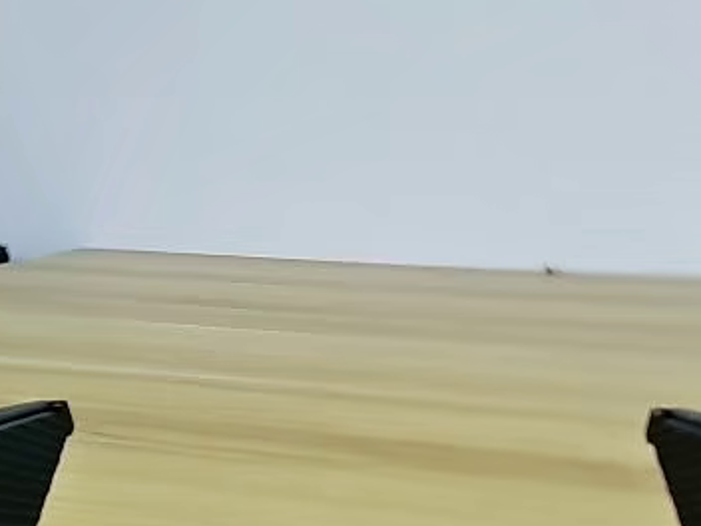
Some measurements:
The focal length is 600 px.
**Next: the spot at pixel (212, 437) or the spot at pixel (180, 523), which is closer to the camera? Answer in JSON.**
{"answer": "spot at pixel (180, 523)"}

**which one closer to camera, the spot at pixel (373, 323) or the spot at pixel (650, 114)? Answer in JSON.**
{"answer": "spot at pixel (373, 323)"}

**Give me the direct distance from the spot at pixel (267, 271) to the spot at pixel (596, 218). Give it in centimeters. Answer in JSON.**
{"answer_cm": 34.9}

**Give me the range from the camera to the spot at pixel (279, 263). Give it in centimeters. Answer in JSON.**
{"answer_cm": 70.8}

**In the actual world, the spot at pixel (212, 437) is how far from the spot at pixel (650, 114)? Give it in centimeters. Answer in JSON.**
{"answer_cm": 50.9}

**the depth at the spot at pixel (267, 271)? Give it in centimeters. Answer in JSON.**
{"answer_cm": 68.1}

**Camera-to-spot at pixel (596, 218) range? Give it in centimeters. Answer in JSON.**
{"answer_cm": 63.2}

